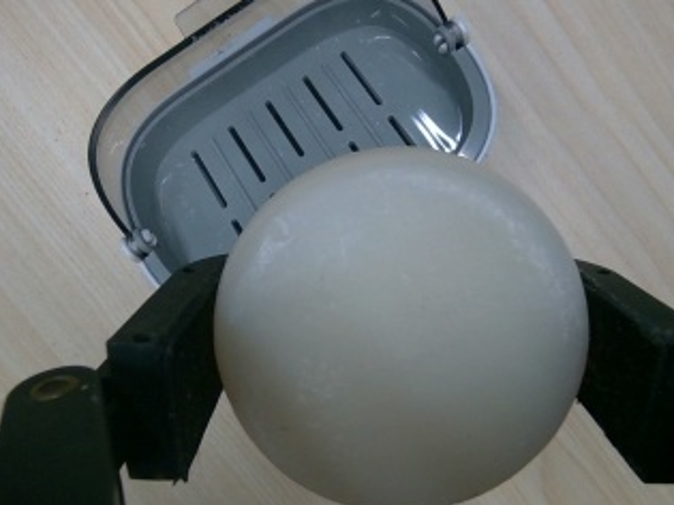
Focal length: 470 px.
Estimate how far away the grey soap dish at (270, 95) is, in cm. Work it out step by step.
Physical span ≈ 13.0 cm
Opposite edges: (94, 183), (465, 38)
Span in pixels = sqrt((465 - 94)^2 + (183 - 38)^2) = 398 px
Depth = focal length * physical span / span in pixels = 470 * 13.0 / 398 = 15.4 cm
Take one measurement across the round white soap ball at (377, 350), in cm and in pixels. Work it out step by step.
Physical span ≈ 6.4 cm
Opposite edges: (270, 458), (529, 200)
Span in pixels = sqrt((529 - 270)^2 + (458 - 200)^2) = 366 px
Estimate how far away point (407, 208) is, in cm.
7.3
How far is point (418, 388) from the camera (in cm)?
7.5
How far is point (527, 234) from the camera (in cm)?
7.4
